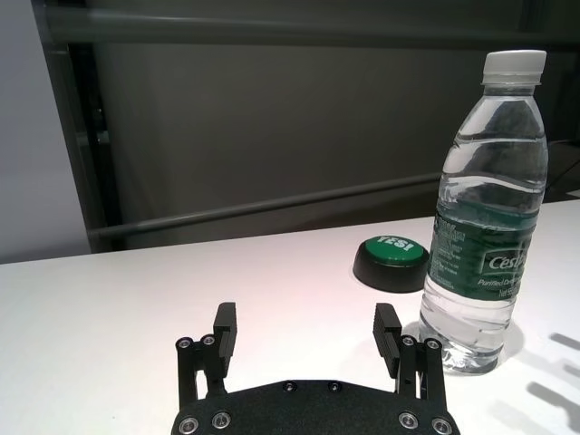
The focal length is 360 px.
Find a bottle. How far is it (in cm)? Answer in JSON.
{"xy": [492, 185], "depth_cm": 22.1}
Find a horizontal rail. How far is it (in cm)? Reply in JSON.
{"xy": [118, 231], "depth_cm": 71.0}
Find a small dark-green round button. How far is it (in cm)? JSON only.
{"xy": [390, 262], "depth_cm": 37.8}
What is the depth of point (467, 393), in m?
0.26
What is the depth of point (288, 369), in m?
0.28
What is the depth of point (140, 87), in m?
0.83
